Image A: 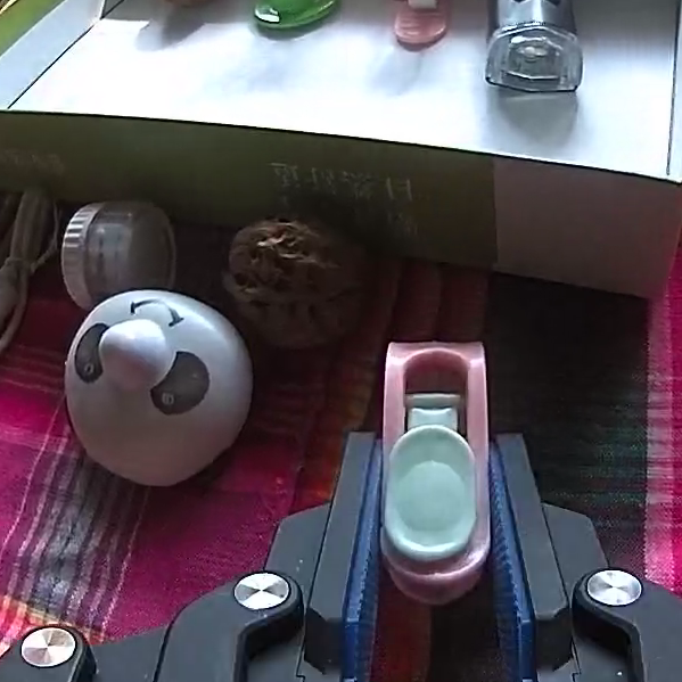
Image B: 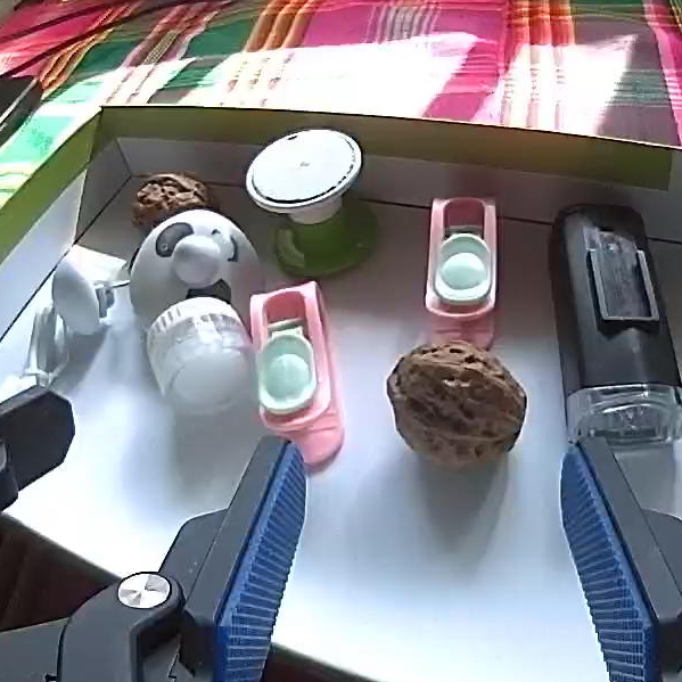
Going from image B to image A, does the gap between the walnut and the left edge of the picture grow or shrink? Shrink
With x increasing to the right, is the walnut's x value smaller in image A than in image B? Yes
